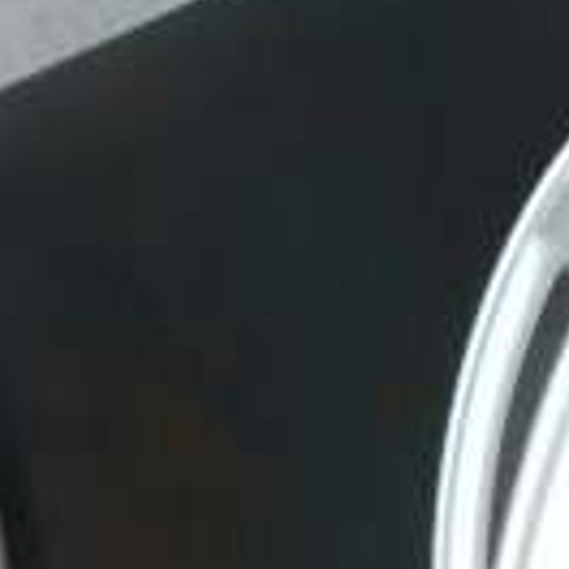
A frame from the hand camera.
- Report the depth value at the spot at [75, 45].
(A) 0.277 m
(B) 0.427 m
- (B)
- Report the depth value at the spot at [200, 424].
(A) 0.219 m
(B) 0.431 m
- (B)
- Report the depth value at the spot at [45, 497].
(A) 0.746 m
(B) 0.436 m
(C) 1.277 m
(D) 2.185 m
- (B)
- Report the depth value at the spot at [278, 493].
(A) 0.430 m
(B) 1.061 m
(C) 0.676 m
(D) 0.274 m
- (A)
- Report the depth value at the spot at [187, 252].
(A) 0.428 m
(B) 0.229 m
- (A)
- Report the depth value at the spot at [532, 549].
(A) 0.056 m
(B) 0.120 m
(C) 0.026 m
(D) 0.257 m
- (D)
